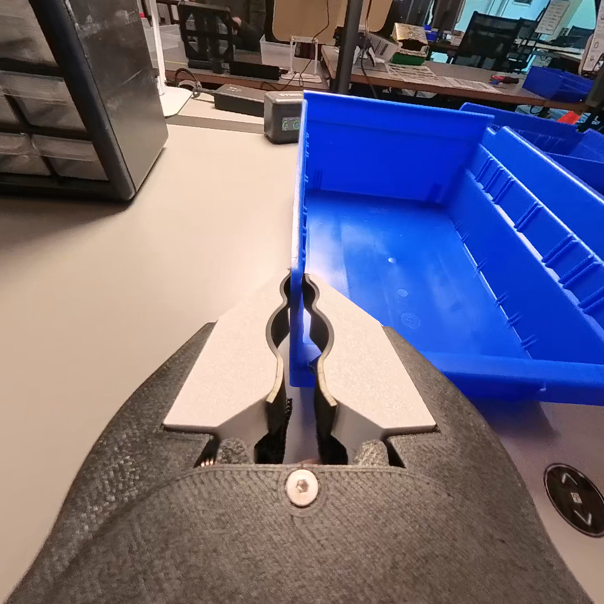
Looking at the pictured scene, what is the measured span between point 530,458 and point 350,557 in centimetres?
19.7

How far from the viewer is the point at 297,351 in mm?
131

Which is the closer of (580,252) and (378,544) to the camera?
(378,544)

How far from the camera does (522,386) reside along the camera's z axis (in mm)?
141

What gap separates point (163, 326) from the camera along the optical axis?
206 mm

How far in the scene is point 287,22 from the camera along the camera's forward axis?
133.3cm

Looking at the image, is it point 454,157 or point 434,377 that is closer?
point 434,377

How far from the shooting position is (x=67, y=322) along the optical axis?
199 mm

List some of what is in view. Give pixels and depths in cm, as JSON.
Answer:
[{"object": "round black control", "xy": [577, 499], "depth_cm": 16.1}, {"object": "grey table", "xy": [118, 291], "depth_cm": 22.2}]

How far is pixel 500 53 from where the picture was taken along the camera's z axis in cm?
260.7

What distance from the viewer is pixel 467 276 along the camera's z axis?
0.908ft

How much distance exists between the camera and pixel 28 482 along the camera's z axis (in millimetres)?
141

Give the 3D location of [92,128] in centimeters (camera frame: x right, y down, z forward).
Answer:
(-17.9, -15.0, 23.5)

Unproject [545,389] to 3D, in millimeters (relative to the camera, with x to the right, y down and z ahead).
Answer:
(128, 46, 144)

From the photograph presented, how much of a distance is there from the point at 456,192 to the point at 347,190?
0.440 ft

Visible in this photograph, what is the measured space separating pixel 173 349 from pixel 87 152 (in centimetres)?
21.2

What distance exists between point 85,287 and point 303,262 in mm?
184

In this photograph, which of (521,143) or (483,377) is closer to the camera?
(483,377)
